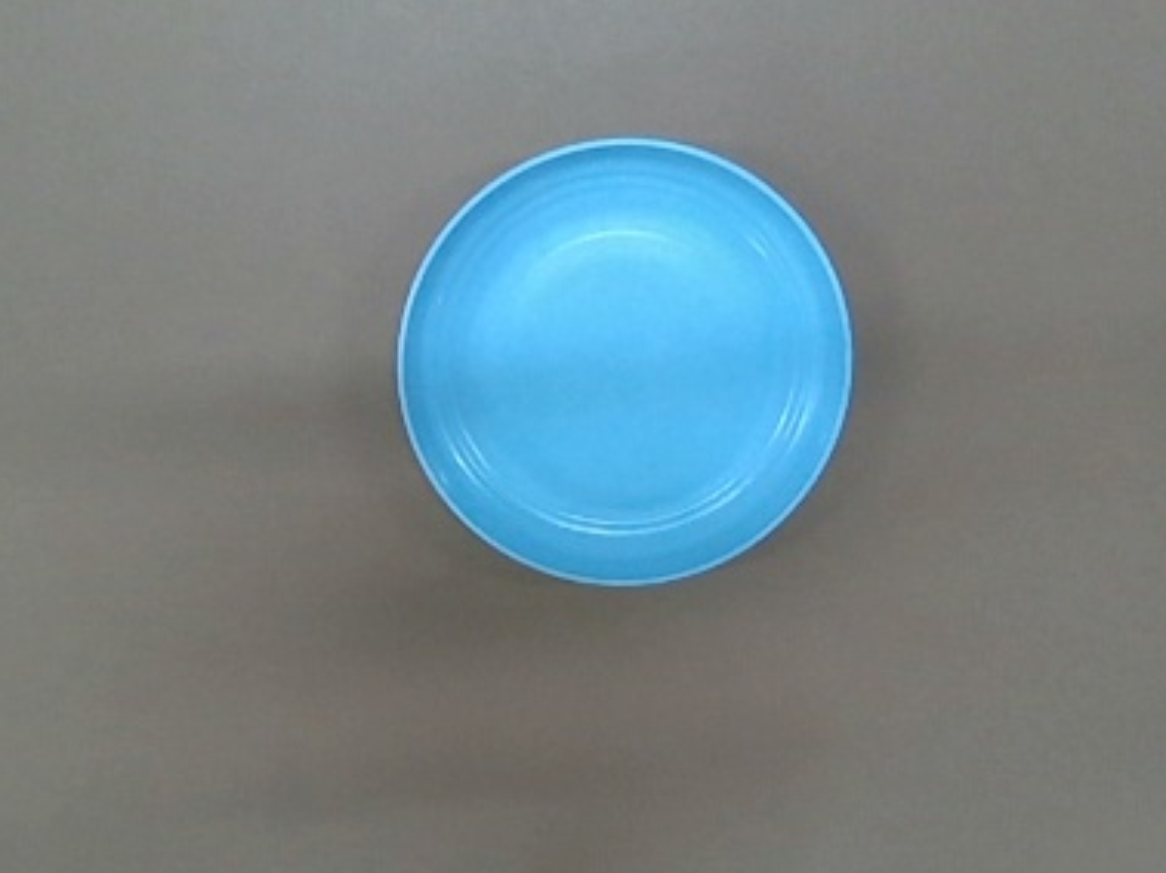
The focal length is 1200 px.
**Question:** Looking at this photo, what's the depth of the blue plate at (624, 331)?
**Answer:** 21.1 inches

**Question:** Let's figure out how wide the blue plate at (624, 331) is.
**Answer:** 7.7 inches

